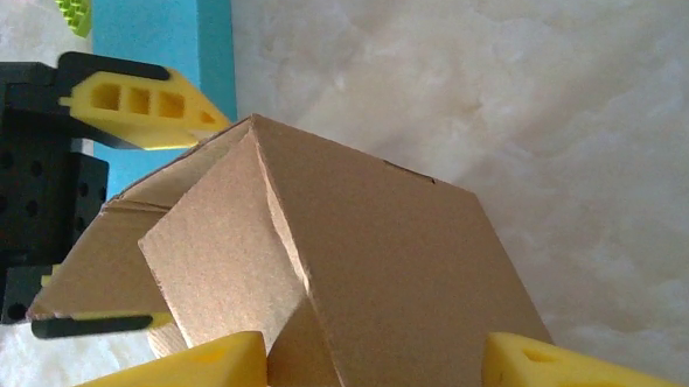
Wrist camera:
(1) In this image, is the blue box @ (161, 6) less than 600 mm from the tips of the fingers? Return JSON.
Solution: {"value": true}
